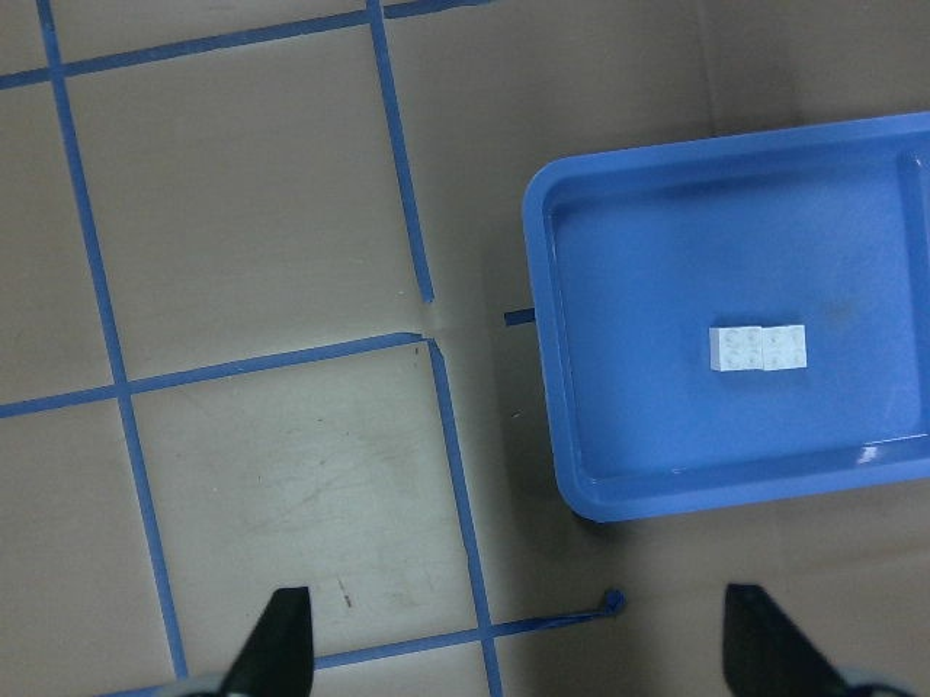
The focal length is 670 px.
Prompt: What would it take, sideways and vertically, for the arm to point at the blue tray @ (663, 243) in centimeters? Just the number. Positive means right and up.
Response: (+13.2, +9.9)

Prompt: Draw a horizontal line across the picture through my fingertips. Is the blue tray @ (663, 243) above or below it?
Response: above

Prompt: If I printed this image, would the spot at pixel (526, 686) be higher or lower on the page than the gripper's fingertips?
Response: lower

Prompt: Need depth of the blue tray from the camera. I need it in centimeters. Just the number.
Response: 51.1

